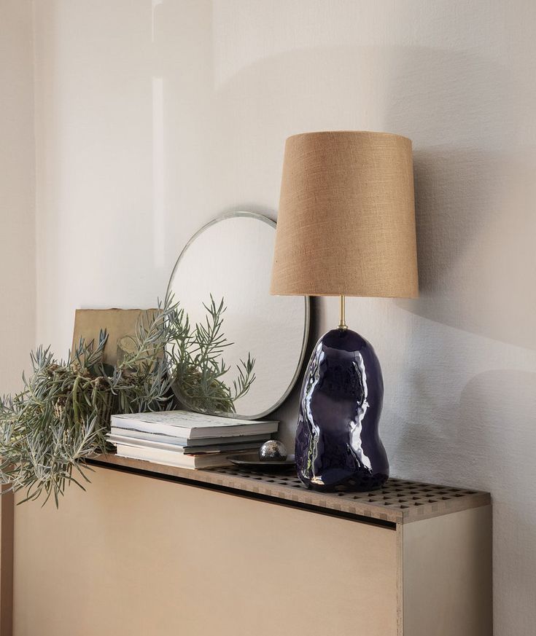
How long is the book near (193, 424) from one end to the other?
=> around 1.1 ft
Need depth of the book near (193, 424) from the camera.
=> Its depth is about 7.7 ft.
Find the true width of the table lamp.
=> Best guess: 0.8 ft.
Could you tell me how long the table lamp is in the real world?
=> Best guess, 2.1 ft.
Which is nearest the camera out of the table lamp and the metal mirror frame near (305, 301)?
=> Looks like the table lamp.
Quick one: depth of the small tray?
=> 7.4 ft.
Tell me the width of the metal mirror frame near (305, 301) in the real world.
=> The metal mirror frame near (305, 301): about 1.4 ft.
